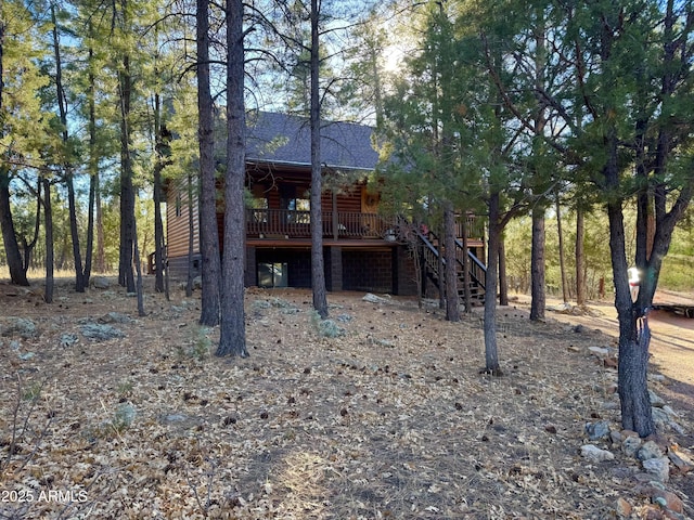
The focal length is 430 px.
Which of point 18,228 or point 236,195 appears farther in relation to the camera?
point 18,228

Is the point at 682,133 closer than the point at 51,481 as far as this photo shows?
No

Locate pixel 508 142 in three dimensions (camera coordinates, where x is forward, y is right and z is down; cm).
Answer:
(526, 197, -144)

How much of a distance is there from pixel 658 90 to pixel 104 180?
14172 mm

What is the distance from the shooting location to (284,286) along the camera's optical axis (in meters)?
16.5

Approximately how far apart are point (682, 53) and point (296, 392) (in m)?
4.92

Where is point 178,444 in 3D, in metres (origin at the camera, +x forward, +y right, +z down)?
(3.40, -1.33, 1.46)

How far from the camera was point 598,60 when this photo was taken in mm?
4324

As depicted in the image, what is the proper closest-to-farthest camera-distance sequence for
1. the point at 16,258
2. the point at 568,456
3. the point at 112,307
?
the point at 568,456, the point at 112,307, the point at 16,258

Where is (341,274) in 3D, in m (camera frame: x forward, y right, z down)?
(14.81, -0.21, 0.50)

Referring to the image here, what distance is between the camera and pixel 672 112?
356 centimetres

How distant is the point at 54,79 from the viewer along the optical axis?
11312mm

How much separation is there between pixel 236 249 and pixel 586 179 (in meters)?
4.23

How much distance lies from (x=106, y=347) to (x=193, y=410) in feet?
9.23

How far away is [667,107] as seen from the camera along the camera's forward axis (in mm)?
3592

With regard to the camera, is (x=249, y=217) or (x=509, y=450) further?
(x=249, y=217)

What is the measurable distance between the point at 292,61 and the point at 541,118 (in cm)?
466

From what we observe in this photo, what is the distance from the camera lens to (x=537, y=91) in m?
4.66

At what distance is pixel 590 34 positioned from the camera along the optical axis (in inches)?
163

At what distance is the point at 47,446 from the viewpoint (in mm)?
3209

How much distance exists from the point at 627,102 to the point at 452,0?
3.86m

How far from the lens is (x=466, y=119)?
17.9ft

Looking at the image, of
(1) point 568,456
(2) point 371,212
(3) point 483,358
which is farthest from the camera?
(2) point 371,212
